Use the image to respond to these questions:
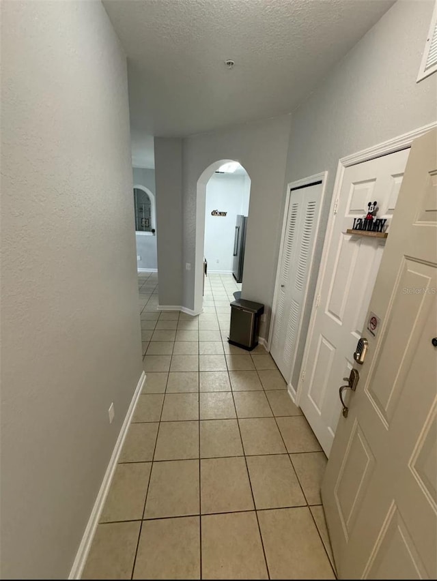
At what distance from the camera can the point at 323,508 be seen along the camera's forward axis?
1.28 m

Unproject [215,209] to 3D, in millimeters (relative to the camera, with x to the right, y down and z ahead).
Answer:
(-82, -2150, 5910)

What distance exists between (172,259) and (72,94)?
111 inches

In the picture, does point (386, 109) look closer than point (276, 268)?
Yes

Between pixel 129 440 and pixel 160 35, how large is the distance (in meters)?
2.69

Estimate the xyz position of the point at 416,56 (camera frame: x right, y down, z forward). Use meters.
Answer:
(0.87, -1.02, 0.97)

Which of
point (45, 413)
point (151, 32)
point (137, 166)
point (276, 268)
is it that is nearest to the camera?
point (45, 413)

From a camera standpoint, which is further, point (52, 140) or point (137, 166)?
point (137, 166)

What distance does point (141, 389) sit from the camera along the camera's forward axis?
2131 mm

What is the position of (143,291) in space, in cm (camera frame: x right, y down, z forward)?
(-162, 2, 482)

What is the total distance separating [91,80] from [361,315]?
1854mm

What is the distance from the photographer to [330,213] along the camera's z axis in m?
1.59

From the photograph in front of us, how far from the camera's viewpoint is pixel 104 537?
1084 millimetres

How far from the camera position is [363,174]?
1273mm

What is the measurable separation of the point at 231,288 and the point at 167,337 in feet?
8.26

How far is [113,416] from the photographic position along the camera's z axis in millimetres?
1459

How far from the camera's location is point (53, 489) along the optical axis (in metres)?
0.83

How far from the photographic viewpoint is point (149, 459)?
1527 mm

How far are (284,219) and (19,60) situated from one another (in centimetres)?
221

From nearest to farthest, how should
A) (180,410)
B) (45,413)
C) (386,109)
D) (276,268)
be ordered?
(45,413), (386,109), (180,410), (276,268)

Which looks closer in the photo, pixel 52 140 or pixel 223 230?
pixel 52 140

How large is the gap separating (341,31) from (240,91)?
2.75ft

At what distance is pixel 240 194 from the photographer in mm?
5848
